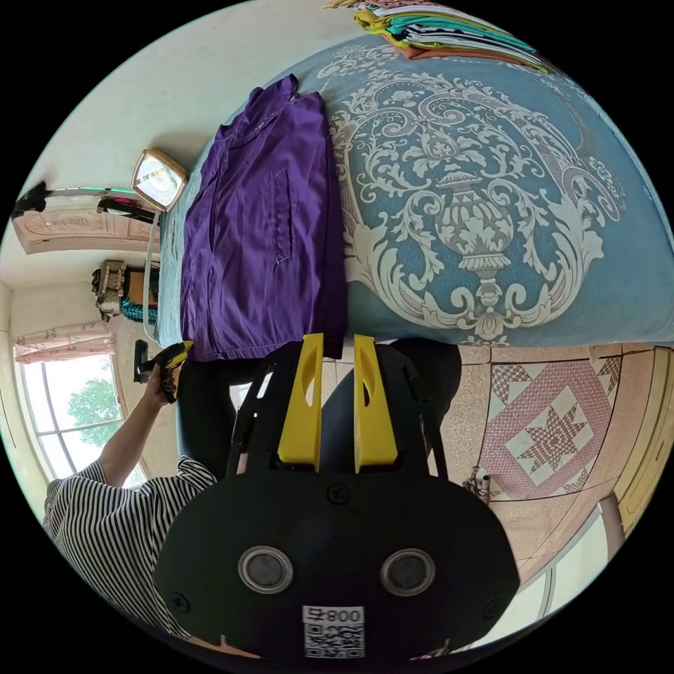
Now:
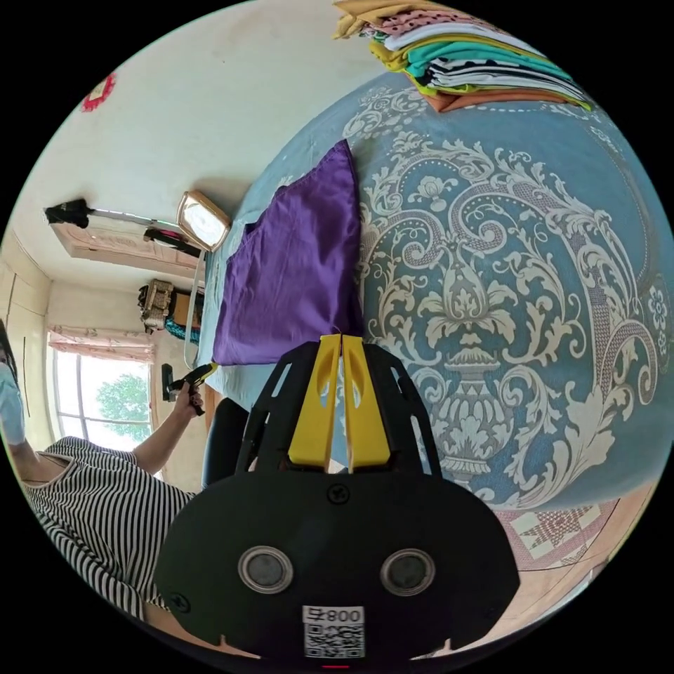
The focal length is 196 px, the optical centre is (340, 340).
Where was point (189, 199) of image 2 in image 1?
[147, 158]
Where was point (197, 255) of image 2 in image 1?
[151, 220]
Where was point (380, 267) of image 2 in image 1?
[363, 141]
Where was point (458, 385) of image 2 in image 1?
[452, 196]
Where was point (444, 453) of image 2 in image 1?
[459, 255]
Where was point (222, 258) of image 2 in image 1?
[179, 213]
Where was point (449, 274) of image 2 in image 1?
[424, 136]
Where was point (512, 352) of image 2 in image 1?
[488, 171]
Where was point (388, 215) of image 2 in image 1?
[366, 113]
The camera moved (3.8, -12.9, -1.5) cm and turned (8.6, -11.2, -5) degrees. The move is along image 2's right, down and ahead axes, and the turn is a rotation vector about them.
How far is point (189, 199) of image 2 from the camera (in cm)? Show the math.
In image 1: (147, 158)
Lens distortion: too large to triangulate
Estimated depth ~ 64.3 cm
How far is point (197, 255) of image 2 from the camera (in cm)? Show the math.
In image 1: (151, 220)
Lens distortion: too large to triangulate
Estimated depth ~ 107.8 cm
